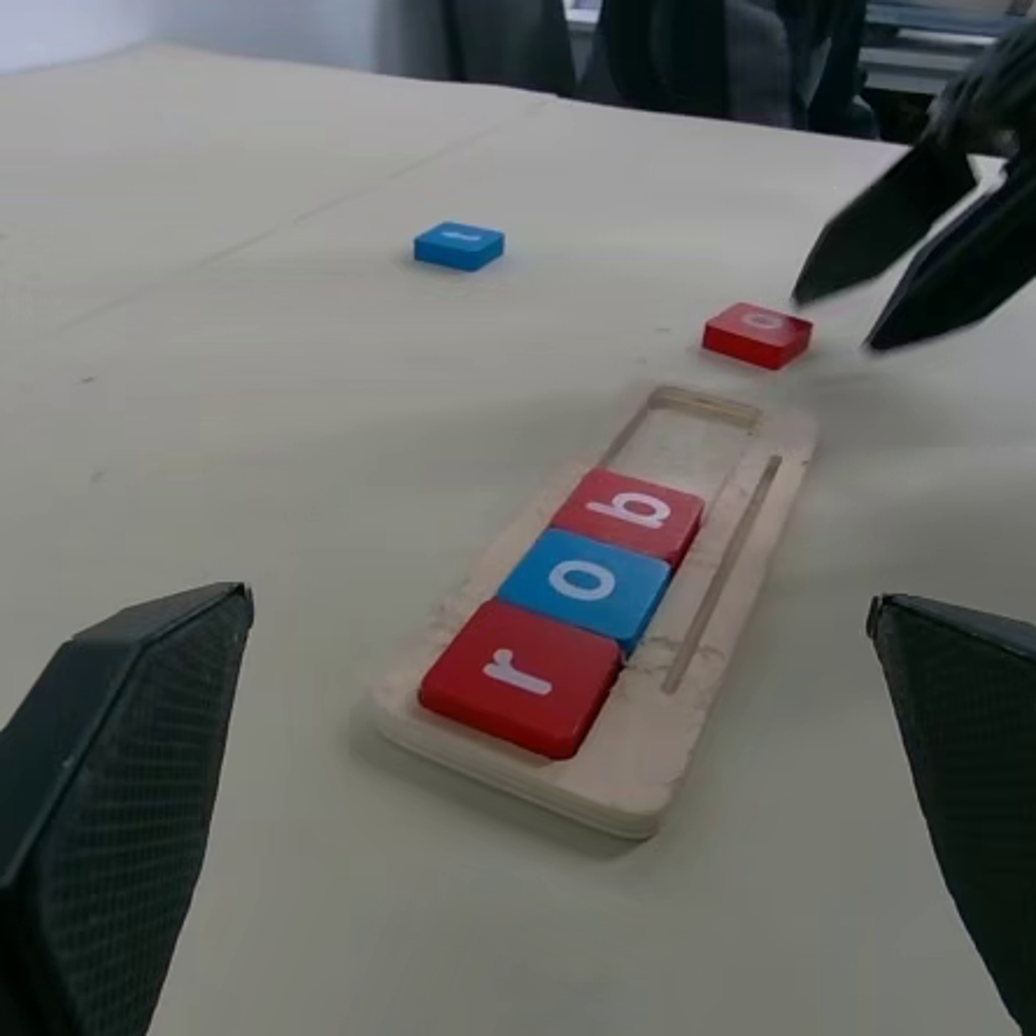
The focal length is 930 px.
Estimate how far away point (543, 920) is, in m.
0.157
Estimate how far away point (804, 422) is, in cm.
29.2
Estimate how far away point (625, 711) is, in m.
0.181
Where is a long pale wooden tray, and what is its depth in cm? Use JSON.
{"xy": [625, 774], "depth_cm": 17.0}
